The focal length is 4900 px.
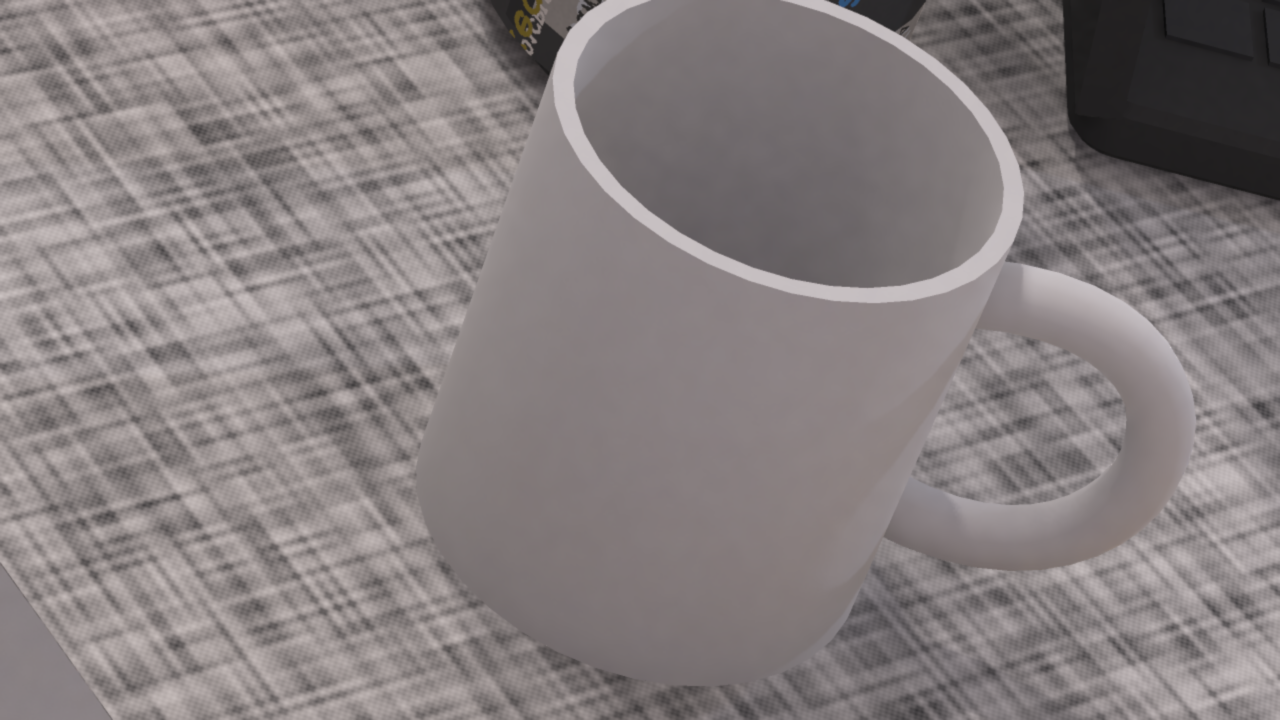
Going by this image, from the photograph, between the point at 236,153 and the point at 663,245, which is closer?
the point at 663,245

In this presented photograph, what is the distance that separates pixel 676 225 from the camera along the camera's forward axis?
0.74 meters

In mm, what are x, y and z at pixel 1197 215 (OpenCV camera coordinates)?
(95, -25, 835)

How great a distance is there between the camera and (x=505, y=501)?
27.64 inches

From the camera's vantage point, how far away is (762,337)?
2.189 feet

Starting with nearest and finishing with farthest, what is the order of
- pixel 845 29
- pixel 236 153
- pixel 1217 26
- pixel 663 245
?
pixel 663 245
pixel 845 29
pixel 236 153
pixel 1217 26

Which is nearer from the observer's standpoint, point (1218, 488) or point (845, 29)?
point (845, 29)

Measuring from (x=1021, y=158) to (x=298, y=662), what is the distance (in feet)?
0.64

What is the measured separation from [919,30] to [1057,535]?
15.8 centimetres

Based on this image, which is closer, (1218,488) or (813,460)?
(813,460)

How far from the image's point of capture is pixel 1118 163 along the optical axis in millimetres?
839

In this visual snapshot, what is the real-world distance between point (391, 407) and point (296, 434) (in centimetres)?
1.8

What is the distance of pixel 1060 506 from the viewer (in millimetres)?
719

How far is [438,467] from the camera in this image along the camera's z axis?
0.72 metres

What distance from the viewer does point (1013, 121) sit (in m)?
0.84

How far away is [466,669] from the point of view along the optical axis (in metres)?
0.70

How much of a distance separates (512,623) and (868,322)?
3.09 inches

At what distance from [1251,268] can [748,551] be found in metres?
0.17

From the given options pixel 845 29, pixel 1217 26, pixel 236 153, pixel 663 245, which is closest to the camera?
pixel 663 245

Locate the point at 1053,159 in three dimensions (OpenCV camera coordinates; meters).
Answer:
(0.070, -0.034, 0.835)

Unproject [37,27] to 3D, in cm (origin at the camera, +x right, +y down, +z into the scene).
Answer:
(-9.6, -5.3, 78.2)

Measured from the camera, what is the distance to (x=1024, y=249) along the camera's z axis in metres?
0.81

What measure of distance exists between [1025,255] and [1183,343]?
1.18 inches
